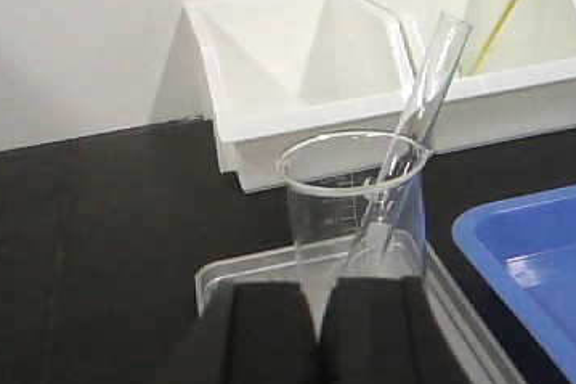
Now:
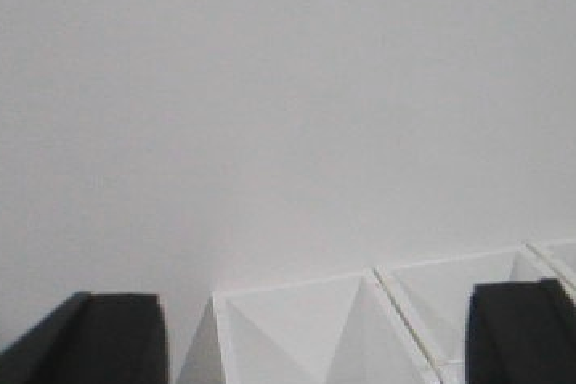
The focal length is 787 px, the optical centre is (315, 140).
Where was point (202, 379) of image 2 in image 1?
[181, 92]
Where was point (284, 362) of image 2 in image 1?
[259, 73]
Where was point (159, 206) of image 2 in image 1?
out of view
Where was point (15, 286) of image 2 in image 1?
out of view
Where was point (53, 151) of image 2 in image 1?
out of view
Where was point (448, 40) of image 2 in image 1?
out of view
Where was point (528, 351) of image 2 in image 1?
on the gripper
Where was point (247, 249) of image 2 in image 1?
out of view
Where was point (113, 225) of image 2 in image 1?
out of view
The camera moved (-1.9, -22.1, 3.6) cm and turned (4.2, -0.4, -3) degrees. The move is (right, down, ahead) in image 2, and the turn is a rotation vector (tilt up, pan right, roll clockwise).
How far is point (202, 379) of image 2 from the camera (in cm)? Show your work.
Same point in image 1: (181, 92)
Lens distortion: small
Corrected for the turn = (181, 92) rotated by (-4.2, 0.4, 3) degrees = (188, 143)
Shift in y = 143 − 379 = -236 px
Pixels from centre = 143 − 140 = 3 px
Depth = (focal length × move down − pixels from centre × move ahead) ÷ shift = (787 × (-22.1) − 3 × 3.6) ÷ (-236) = (-17392.7 − 10.8) ÷ (-236) = -17403.5 ÷ (-236) = 73.7 cm
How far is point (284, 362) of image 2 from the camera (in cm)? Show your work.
Same point in image 1: (259, 73)
Lens distortion: small
Corrected for the turn = (259, 73) rotated by (-4.2, 0.4, 3) degrees = (267, 128)
Shift in y = 128 − 362 = -234 px
Pixels from centre = 128 − 140 = -12 px
Depth = (focal length × move down − pixels from centre × move ahead) ÷ shift = (787 × (-22.1) − (-12) × 3.6) ÷ (-234) = (-17392.7 − (-43.2)) ÷ (-234) = -17349.5 ÷ (-234) = 74.1 cm
